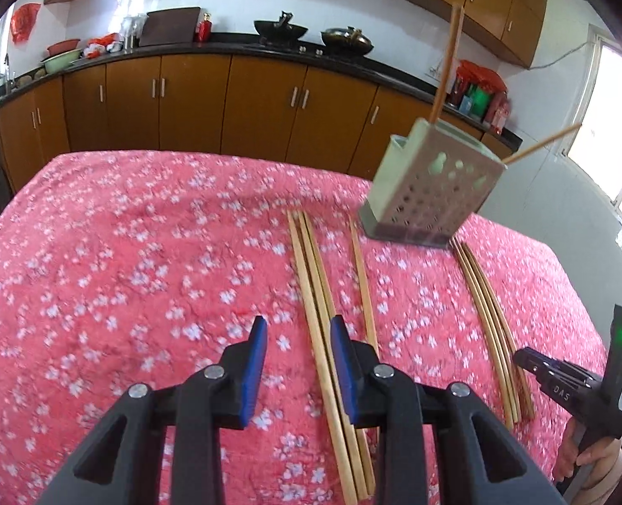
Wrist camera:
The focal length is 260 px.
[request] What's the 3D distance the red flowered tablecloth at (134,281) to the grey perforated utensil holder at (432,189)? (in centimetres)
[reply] about 29 cm
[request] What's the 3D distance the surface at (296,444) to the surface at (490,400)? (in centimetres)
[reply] about 19 cm
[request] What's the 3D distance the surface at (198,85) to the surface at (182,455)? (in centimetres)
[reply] about 145 cm
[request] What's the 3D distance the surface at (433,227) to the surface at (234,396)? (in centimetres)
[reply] about 29 cm
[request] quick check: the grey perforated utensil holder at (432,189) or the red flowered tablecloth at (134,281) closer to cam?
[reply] the red flowered tablecloth
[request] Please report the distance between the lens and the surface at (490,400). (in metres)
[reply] about 0.17 m
